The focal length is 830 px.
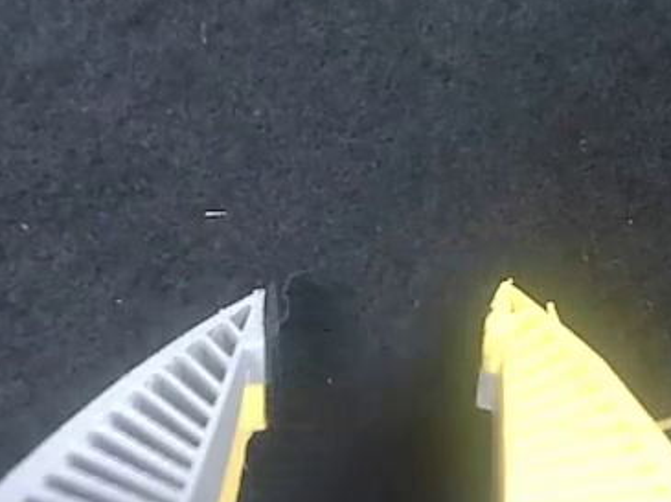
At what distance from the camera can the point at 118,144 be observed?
123mm

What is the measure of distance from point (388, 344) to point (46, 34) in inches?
2.72

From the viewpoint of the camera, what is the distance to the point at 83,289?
0.127 metres

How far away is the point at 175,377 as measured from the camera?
103 mm

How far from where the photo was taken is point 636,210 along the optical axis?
13.5cm

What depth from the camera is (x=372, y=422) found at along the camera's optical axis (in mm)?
136

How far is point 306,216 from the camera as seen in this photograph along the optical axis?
129mm

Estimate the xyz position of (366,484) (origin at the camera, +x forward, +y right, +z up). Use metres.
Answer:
(0.138, 0.005, -0.038)

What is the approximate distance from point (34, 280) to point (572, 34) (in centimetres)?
9.0

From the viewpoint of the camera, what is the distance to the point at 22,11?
0.118 m

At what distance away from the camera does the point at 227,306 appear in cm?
13.0

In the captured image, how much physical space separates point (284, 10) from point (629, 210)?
64 mm

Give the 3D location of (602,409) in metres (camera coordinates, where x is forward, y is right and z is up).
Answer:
(0.101, 0.032, -0.019)

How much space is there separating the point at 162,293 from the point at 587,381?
0.063 metres

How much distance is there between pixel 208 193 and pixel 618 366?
0.073 meters

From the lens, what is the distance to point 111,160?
12.4cm

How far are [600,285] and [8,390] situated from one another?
0.094 meters

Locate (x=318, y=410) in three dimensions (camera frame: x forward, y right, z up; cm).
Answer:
(13.5, -0.3, -2.5)
